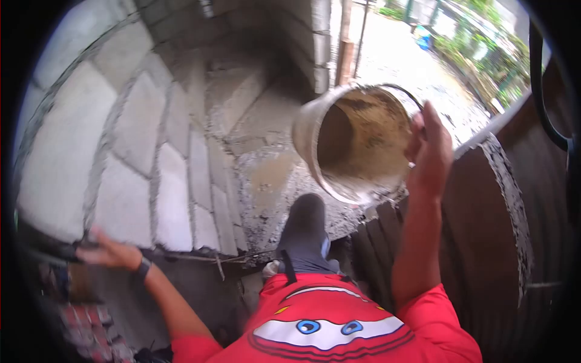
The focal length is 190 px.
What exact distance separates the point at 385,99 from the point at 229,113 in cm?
107.7

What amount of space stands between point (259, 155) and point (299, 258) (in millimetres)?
1021

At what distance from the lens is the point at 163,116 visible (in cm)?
54.4

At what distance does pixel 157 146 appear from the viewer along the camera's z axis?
1.617 feet

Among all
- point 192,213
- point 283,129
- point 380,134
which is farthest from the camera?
point 283,129

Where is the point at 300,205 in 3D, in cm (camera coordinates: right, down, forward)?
(1.6, 8.1, 65.0)

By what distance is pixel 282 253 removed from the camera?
0.520 metres

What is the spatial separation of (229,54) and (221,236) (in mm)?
1330

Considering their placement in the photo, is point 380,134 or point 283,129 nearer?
point 380,134

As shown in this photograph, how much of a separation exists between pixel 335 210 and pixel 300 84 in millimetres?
1062

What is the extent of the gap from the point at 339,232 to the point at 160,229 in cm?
107.3

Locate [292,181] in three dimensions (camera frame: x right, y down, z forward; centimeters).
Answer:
(-3.0, -0.3, 137.3)

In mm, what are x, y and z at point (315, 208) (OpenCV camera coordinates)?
(70, 96, 670)

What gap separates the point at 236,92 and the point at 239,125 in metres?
0.252

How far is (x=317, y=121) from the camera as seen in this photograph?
0.368 m

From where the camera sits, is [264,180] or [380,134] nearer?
[380,134]

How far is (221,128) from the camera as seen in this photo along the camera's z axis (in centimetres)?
115.8

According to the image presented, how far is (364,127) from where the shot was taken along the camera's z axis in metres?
0.661

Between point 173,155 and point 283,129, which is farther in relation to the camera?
point 283,129

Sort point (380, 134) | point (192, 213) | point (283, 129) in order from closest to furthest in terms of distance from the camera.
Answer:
point (380, 134) < point (192, 213) < point (283, 129)

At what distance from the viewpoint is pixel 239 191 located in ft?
4.339

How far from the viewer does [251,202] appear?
4.257 feet

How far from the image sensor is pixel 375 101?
474mm
